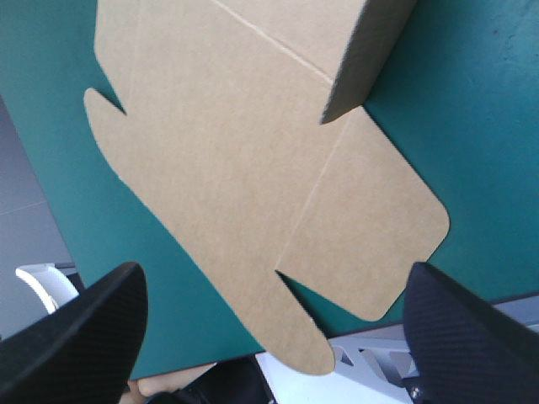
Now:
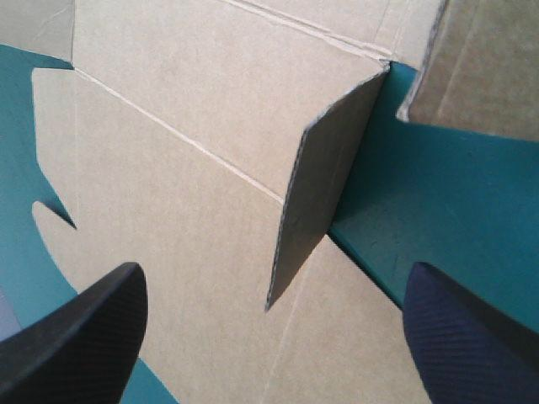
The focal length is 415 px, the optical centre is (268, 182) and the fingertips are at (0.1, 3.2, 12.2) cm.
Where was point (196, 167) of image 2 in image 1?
[252, 51]
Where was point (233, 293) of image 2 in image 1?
[269, 166]
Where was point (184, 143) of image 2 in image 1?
[244, 28]
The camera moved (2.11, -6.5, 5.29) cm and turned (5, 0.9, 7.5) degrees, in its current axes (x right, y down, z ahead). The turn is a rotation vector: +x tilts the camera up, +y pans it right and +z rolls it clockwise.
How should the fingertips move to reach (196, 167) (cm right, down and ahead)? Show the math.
Match in image 1: (252, 51)
Lens distortion: small
With the camera's turn undone = (252, 51) rotated by (-5, -0.9, -7.5) degrees = (232, 93)
Shift in y = 93 - 167 = -74 px
Pixels from centre = 93 - 182 = -89 px
Depth = (focal length * move down - pixels from centre * move ahead) / shift = (415 * (-6.5) - (-89) * 5.29) / (-74) = (-2697.5 - (-470.81)) / (-74) = -2226.69 / (-74) = 30.1 cm
Right of the camera = (x - centre x) * depth / focal length = (196 - 268) * 30.1 / 415 = -5.2 cm
Down from the camera = (y - centre y) * depth / focal length = (167 - 182) * 30.1 / 415 = -1.1 cm
From the fingertips = (right, down, depth) - fingertips = (-5.2, -1.1, 30.1) - (0.1, 3.2, 12.2) = (-5.3, -4.3, 17.9) cm
Would the fingertips close on that exact spot? no
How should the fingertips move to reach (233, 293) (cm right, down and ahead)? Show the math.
Match in image 1: (269, 166)
Lens distortion: small
With the camera's turn undone = (269, 166) rotated by (-5, -0.9, -7.5) degrees = (263, 203)
Shift in y = 203 - 293 = -90 px
Pixels from centre = 203 - 182 = 21 px
Depth = (focal length * move down - pixels from centre * move ahead) / shift = (415 * (-6.5) - 21 * 5.29) / (-90) = (-2697.5 - 111.09) / (-90) = -2808.59 / (-90) = 31.2 cm
Right of the camera = (x - centre x) * depth / focal length = (233 - 268) * 31.2 / 415 = -2.6 cm
Down from the camera = (y - centre y) * depth / focal length = (293 - 182) * 31.2 / 415 = 8.3 cm
From the fingertips = (right, down, depth) - fingertips = (-2.6, 8.3, 31.2) - (0.1, 3.2, 12.2) = (-2.7, 5.1, 19.0) cm
Would the fingertips close on that exact spot? no
